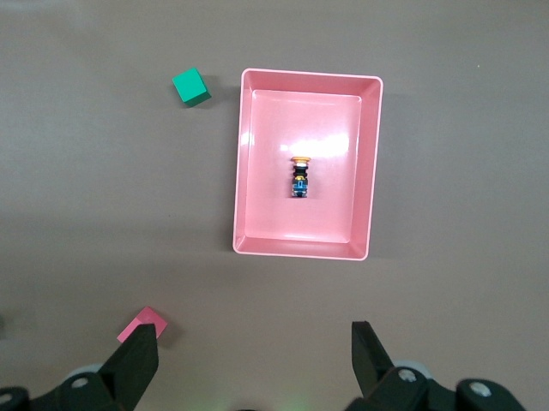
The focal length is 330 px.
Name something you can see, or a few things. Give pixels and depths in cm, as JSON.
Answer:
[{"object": "bin", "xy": [369, 171], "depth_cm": 60.2}]

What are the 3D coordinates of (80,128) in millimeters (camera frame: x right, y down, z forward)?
(-400, -161, 671)

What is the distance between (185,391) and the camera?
2.398 ft

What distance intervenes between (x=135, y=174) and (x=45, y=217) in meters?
0.214

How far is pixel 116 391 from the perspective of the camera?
0.371 ft

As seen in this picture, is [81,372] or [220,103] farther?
[220,103]

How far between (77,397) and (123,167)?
651 millimetres

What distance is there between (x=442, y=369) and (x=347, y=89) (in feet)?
2.076

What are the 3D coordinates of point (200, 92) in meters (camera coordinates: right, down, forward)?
(-0.141, -0.213, 0.614)

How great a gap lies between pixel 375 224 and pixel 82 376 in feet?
2.111

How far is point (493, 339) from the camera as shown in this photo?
0.715 meters

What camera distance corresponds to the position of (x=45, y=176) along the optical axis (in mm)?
681

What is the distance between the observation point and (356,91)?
0.638 metres

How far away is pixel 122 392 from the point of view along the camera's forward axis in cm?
11.6

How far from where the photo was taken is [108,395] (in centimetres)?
9.7

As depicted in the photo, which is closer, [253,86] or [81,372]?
[81,372]

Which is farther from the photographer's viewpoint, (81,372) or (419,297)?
(419,297)

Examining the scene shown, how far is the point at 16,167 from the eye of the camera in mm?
679
